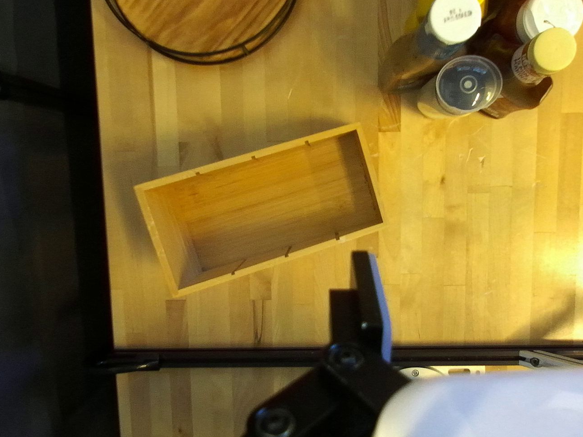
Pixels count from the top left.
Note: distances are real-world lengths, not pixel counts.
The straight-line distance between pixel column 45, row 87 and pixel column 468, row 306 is 28.3 inches.
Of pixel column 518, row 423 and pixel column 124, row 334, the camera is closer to pixel column 518, row 423.
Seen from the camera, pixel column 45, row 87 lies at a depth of 30.3 inches.
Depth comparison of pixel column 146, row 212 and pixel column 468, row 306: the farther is pixel column 468, row 306.
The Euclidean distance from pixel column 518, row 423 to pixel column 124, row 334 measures 25.3 inches.
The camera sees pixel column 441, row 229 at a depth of 23.6 inches.
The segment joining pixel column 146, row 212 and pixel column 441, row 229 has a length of 14.1 inches.
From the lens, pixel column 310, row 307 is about 24.4 inches away.
